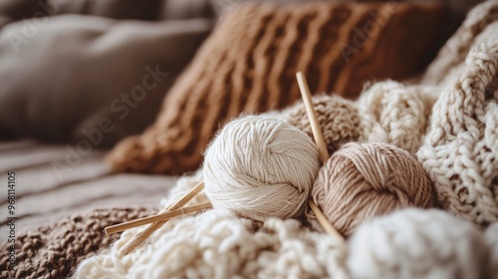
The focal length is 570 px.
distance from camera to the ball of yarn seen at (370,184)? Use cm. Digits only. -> 41.1
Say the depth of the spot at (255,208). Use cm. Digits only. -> 44.4
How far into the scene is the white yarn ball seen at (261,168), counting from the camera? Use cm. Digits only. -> 44.1
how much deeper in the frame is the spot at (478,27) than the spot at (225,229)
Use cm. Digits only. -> 16.1
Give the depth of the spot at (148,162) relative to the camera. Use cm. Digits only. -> 64.6
